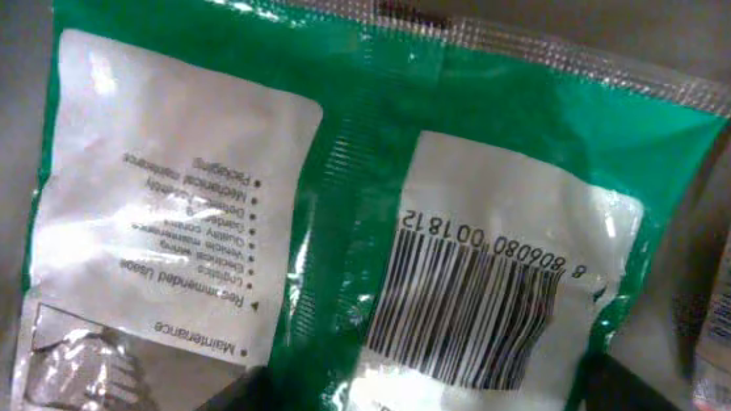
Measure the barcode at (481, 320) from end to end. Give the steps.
Real size ~ 3.2 cm
Endpoints: (382, 292), (538, 337)
Size in the image = sqrt((538 - 382)**2 + (337 - 292)**2) = 162 px
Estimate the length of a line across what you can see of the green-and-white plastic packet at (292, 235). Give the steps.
Real size ~ 13.5 cm
Endpoints: (32, 235), (660, 235)
Size in the image = 660 - 32 = 628 px
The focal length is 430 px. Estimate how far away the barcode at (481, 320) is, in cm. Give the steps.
Depth = focal length * real size / size in the image = 430 * 3.2 / 162 = 8.5 cm
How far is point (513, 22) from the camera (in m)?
0.084
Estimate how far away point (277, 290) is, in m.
0.089
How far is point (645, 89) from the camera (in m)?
0.078
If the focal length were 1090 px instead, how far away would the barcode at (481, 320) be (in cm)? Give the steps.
Depth = focal length * real size / size in the image = 1090 * 3.2 / 162 = 21.5 cm
